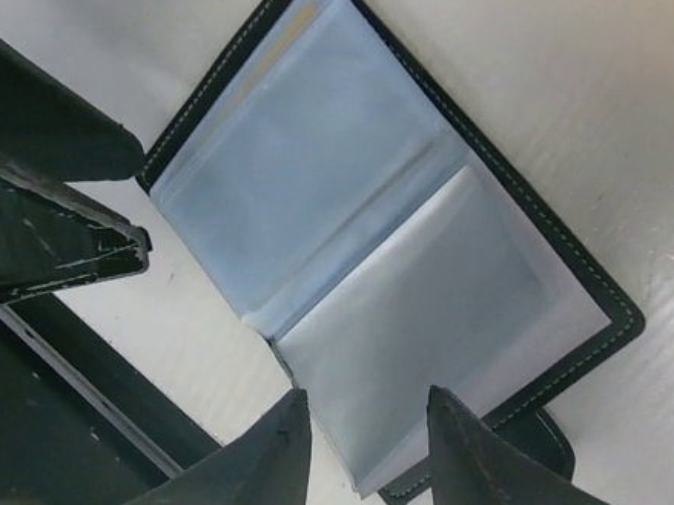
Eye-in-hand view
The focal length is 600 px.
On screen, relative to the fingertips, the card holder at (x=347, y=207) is higher.
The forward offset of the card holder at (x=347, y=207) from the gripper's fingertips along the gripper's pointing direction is 2.7 inches.
